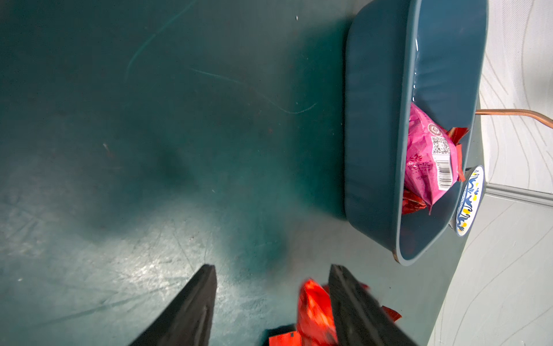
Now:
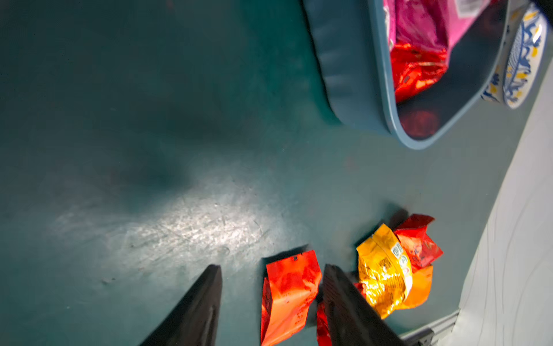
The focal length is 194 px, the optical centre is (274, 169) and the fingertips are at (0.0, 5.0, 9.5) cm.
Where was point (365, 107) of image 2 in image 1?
[378, 225]
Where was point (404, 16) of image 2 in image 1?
[407, 174]
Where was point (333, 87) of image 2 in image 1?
[352, 193]
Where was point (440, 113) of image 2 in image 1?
[419, 236]
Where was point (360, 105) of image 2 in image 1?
[374, 221]
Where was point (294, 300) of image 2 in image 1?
out of view
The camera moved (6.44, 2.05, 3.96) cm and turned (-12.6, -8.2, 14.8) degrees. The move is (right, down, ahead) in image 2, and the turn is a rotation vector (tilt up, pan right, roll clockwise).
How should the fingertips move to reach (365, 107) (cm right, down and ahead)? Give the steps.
Match in image 1: (378, 225)
Lens distortion: small
With the camera's turn undone = (378, 225) rotated by (12.6, 8.2, -14.8) degrees = (420, 151)
Shift in x = 420 - 365 = 55 px
Pixels from centre = 420 - 274 = 146 px
Depth = (focal length · move right - pixels from centre · move ahead) / shift = (194 · 6.44 - 146 · 3.96) / 55 = (1249.36 - 578.16) / 55 = 671.2 / 55 = 12.2 cm
Right of the camera ≈ 5.8 cm
Down from the camera ≈ -3.6 cm
Offset = (right, down, depth) - fingertips = (5.8, -3.6, 12.2) - (0.0, 5.0, 9.5) = (5.8, -8.6, 2.7) cm
Would closing now pinch that exact spot? no
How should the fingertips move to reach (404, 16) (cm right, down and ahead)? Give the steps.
Match in image 1: (407, 174)
Lens distortion: small, but non-square pixels can throw off triangulation
Estimated depth ≈ 12.9 cm
Right of the camera ≈ 8.7 cm
Down from the camera ≈ -9.5 cm
Offset = (right, down, depth) - fingertips = (8.7, -9.5, 12.9) - (0.0, 5.0, 9.5) = (8.7, -14.5, 3.4) cm
Would closing now pinch that exact spot? no
